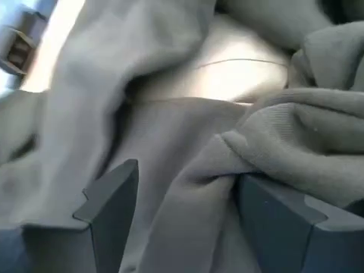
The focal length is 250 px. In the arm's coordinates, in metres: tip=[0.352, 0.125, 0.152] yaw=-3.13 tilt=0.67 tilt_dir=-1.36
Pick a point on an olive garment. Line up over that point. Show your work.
Olive garment: at (221, 163)
Spot straight below the gripper: (183, 178)
Error right in the image ≈ 0.015 m
Error up in the image ≈ 0.002 m
Image right, in the arm's axes = (cos(yaw), sin(yaw)) = (cos(-3.13), sin(-3.13)) = (-1.000, -0.012)
Image up, in the arm's axes = (-sin(yaw), cos(yaw)) = (0.012, -1.000)
Move = error right × image right + error up × image up = 0.015 × (-1.000, -0.012) + 0.002 × (0.012, -1.000) = (-0.015, -0.002) m
New position = tip + move = (0.352, 0.125) + (-0.015, -0.002) = (0.337, 0.123) m
Distance to move = √((-0.015)² + (-0.002)²) = 0.015 m
Lined up before the move (within 0.02 m)? 0.015 < 0.02, so yes
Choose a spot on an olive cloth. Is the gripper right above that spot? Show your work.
Olive cloth: at (183, 212)
Spot straight below the gripper: (183, 178)
Error right in the image ≈ 0.000 m
Error up in the image ≈ -0.015 m
Image right, in the arm's axes = (cos(yaw), sin(yaw)) = (cos(-3.13), sin(-3.13)) = (-1.000, -0.012)
Image up, in the arm's axes = (-sin(yaw), cos(yaw)) = (0.012, -1.000)
Move = error right × image right + error up × image up = 0.000 × (-1.000, -0.012) + (-0.015) × (0.012, -1.000) = (0.000, 0.015) m
New position = tip + move = (0.352, 0.125) + (0.000, 0.015) = (0.352, 0.140) m
Distance to move = √(0.000² + 0.015²) = 0.015 m
Lined up (within 0.02 m)? 0.015 < 0.02, so yes
